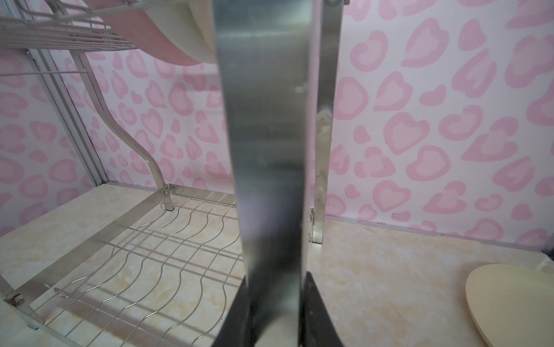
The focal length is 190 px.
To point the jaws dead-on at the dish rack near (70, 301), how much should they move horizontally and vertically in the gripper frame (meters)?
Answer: 0.328 meters left / 0.223 meters down.
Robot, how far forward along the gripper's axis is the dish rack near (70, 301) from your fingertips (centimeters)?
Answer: About 13.4 centimeters.
